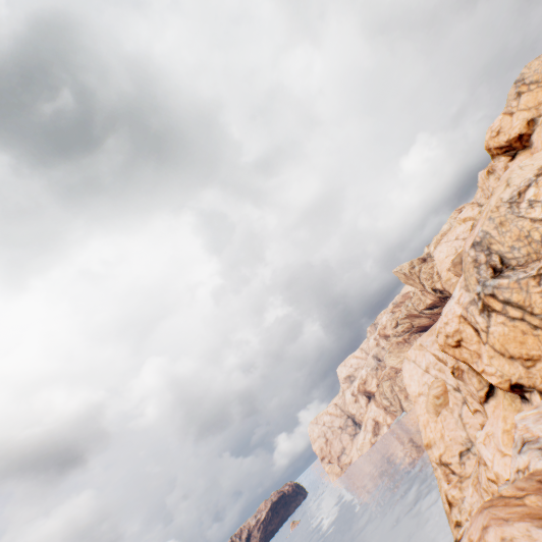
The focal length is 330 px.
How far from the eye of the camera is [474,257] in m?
27.9

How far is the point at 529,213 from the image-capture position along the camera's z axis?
23.3 metres

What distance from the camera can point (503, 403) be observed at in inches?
1200

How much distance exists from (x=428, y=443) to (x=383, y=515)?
32467 mm

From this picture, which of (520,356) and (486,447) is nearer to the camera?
(520,356)

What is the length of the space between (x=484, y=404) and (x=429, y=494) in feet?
131

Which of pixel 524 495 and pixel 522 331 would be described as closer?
pixel 524 495

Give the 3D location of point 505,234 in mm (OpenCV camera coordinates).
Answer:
(19030, -2950, 25066)

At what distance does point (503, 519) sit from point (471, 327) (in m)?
23.2

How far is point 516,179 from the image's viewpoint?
25.2 meters

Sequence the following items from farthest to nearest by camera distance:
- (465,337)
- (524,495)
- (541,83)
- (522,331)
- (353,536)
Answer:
1. (353,536)
2. (541,83)
3. (465,337)
4. (522,331)
5. (524,495)

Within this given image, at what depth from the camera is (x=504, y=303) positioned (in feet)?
82.2

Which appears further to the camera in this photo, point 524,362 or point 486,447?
point 486,447

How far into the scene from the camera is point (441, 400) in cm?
4880

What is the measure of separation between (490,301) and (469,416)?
27.4 metres

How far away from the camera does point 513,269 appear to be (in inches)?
989

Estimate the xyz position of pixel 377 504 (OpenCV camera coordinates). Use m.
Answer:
(26.51, 56.72, 80.13)

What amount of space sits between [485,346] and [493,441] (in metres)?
9.89

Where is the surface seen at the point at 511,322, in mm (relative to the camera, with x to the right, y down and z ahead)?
(19470, 4076, 25221)

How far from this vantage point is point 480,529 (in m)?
10.2

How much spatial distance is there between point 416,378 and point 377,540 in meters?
35.1

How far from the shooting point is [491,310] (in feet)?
86.7

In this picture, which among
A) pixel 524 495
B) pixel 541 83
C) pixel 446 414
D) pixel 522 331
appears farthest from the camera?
pixel 446 414
